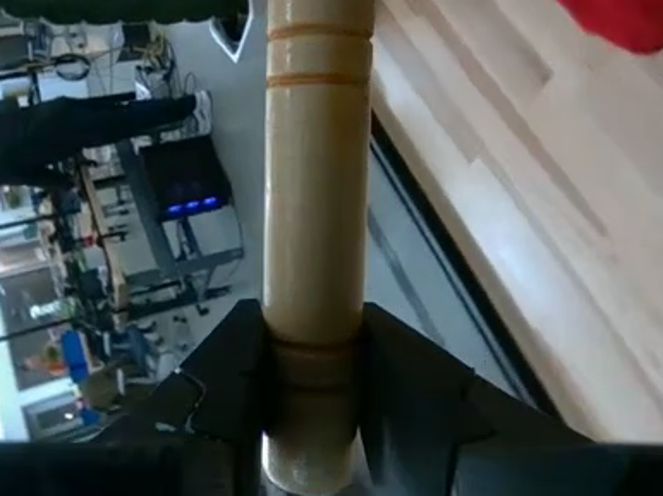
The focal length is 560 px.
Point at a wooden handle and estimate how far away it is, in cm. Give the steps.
Position in the image: (318, 179)
Endpoints: (266, 207), (367, 210)
Size in the image = sqrt((367 - 266)^2 + (210 - 207)^2) = 101 px
Real size ≈ 1.6 cm
Distance = focal length * real size / size in the image = 560 * 1.6 / 101 = 8.9 cm
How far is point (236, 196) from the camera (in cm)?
364.6
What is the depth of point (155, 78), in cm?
426.2
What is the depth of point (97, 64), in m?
4.648
